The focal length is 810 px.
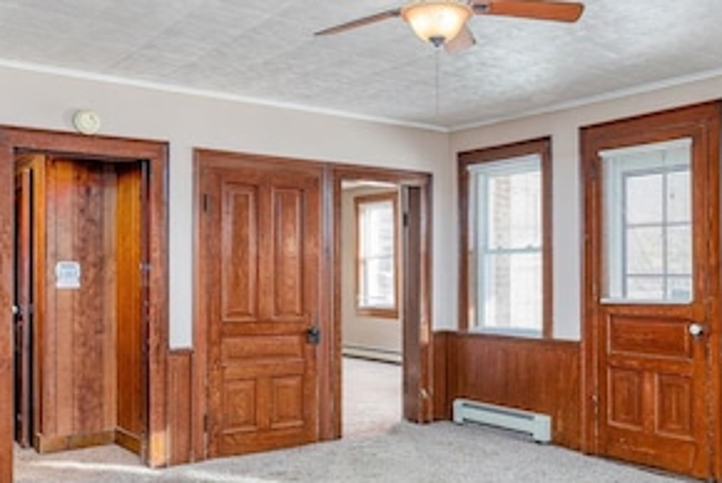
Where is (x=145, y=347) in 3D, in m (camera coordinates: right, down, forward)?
(-1.45, 0.73, 5.75)

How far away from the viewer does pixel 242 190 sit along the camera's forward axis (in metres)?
6.05

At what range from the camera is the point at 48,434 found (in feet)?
20.4

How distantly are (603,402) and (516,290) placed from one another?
1284mm

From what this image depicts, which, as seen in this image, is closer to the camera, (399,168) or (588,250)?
(588,250)

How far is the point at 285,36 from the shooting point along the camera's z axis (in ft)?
14.5

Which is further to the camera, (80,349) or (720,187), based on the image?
(80,349)

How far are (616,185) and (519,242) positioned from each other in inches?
43.4

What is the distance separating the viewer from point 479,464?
548cm

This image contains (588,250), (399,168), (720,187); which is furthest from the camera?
(399,168)

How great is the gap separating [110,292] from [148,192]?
112 centimetres

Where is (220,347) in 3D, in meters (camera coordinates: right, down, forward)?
(-0.98, 0.76, 5.91)

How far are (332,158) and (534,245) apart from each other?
1.74 meters

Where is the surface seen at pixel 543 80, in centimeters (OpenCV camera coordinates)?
(122, -105, 527)

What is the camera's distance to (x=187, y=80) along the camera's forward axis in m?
5.55

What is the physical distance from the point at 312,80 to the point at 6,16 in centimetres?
183

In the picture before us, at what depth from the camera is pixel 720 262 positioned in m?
4.86

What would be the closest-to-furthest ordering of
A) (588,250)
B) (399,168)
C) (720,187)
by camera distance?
(720,187) → (588,250) → (399,168)

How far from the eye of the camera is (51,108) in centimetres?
533

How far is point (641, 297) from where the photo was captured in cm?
545

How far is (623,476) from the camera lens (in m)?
5.06

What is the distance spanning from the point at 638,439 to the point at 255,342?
2827mm
